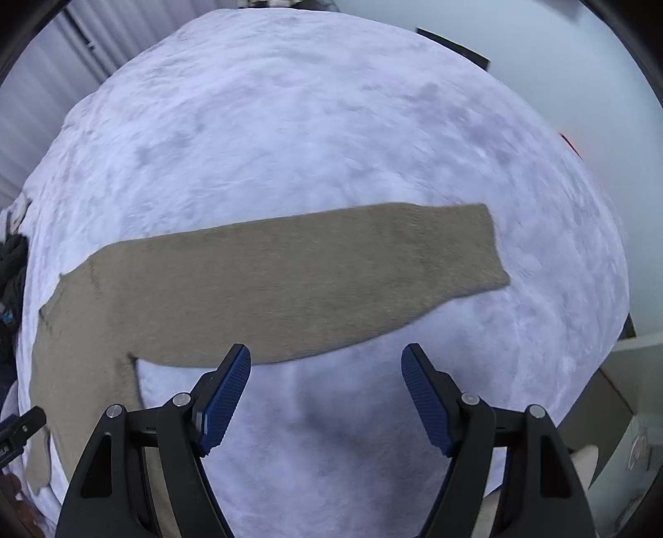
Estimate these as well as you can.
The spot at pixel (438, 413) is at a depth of 7 cm.
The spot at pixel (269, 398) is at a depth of 18 cm.
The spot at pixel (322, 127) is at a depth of 24 cm.
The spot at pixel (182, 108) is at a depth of 29 cm.
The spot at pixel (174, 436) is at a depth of 6 cm.
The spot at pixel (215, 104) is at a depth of 27 cm.
